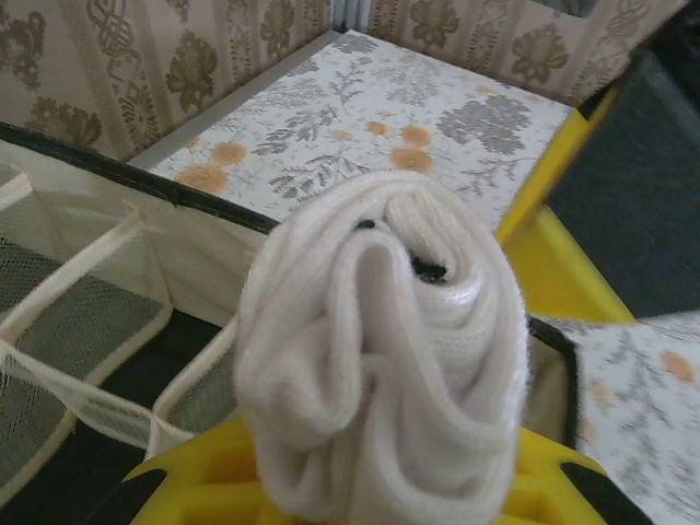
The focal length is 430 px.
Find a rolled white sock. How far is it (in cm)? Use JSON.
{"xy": [383, 362], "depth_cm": 5.5}
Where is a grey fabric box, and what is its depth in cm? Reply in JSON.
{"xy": [111, 209], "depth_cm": 18.8}
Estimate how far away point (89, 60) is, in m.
0.297
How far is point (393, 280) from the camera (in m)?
0.057
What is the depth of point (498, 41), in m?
0.534
